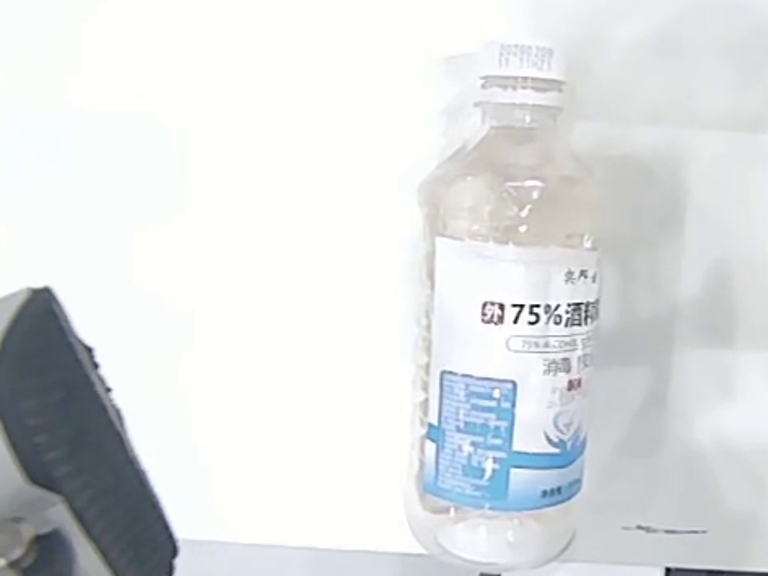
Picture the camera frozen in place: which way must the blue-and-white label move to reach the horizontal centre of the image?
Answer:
left
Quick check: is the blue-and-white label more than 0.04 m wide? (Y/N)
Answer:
Y
